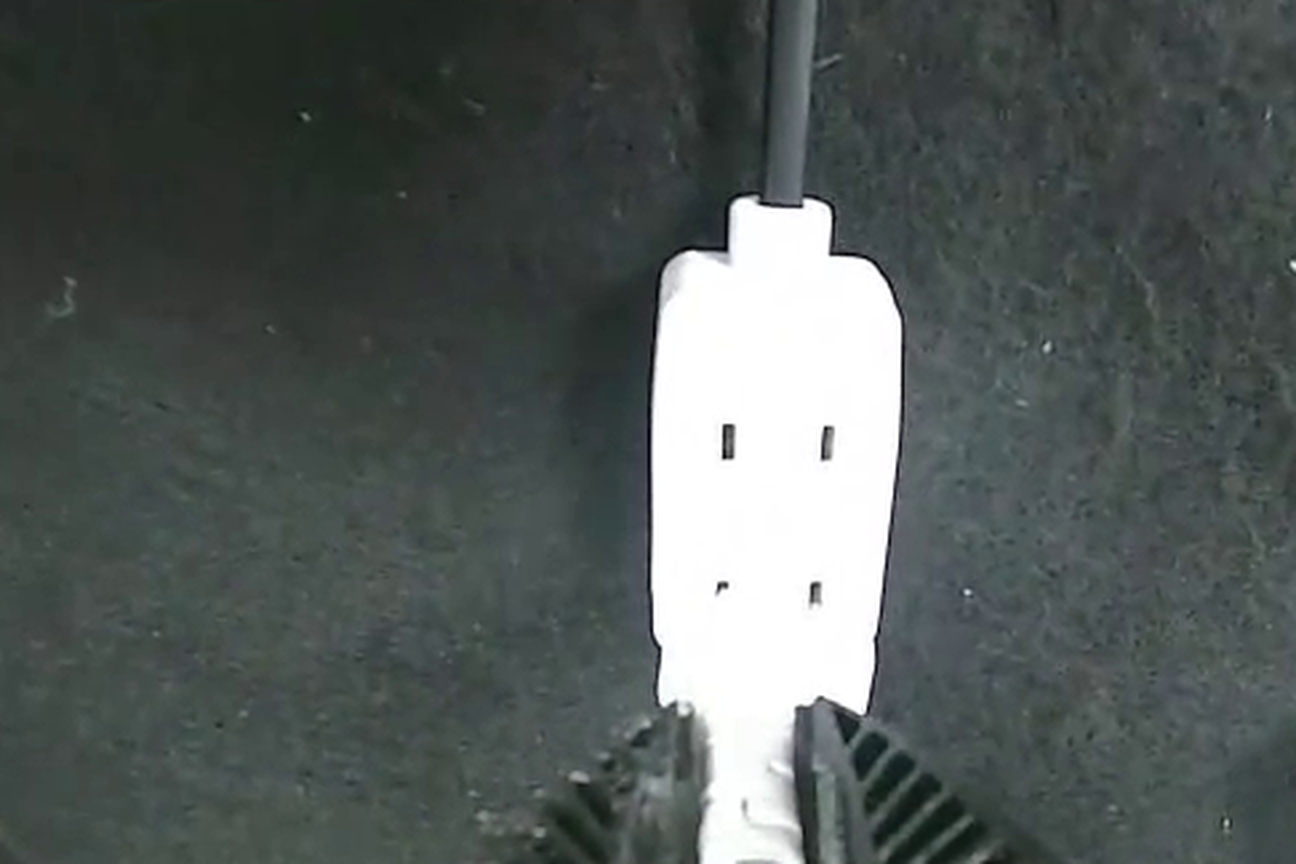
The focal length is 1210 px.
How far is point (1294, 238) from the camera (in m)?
0.153
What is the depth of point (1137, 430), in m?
0.163
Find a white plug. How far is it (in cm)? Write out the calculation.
Location: (777, 332)
Opposite edges: (759, 861), (784, 208)
Size in pixels = sqrt((784 - 759)^2 + (861 - 208)^2) = 653 px
Physical size ≈ 6.9 cm
Depth = focal length * physical size / size in pixels = 1210 * 6.9 / 653 = 12.8 cm
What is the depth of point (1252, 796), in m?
0.191
